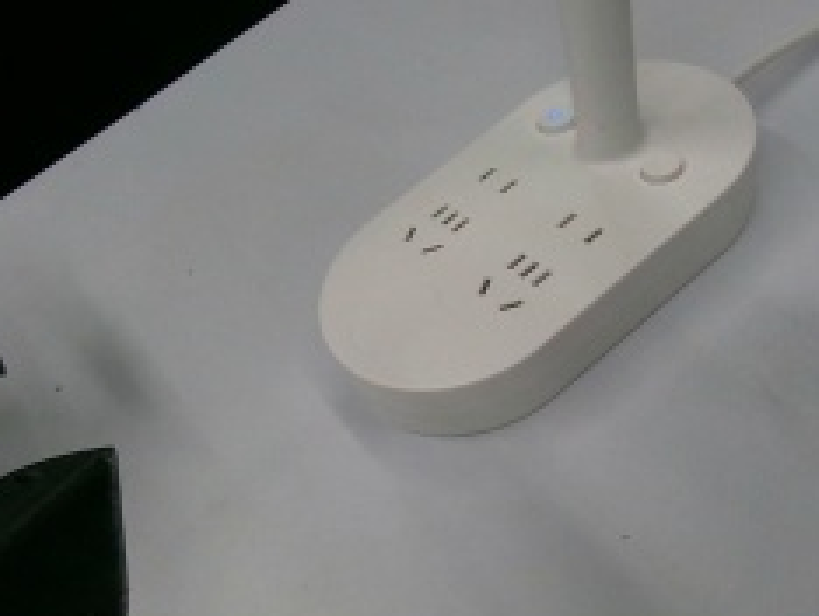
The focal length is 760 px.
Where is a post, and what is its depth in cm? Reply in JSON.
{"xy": [600, 68], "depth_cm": 24.7}
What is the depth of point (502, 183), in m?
0.286
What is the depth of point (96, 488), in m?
0.086
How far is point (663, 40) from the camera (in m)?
0.349
